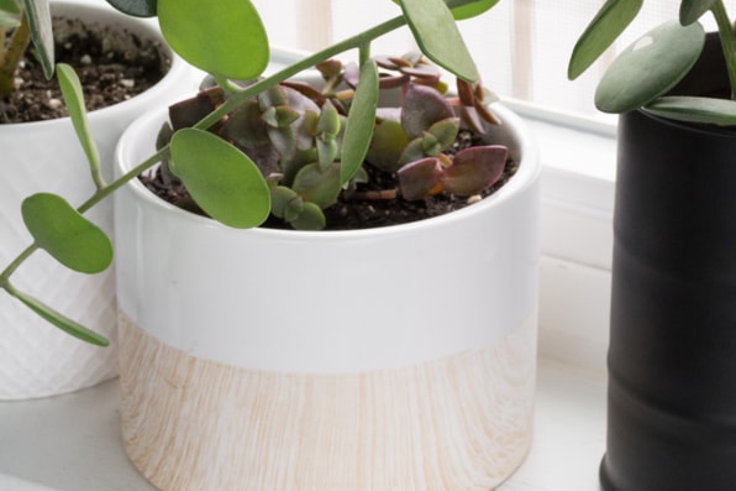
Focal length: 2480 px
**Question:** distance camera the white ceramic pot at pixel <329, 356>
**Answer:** It's roughly 77.6 cm from the lens.

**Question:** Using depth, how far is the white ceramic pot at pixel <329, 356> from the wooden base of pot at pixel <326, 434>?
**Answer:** approx 2.7 cm

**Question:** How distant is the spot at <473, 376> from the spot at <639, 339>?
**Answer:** I get 5.9 cm.

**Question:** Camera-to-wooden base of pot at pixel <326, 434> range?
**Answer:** It's 78.5 cm away.

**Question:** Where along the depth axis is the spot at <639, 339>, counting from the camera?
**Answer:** Looks like 77.6 cm.

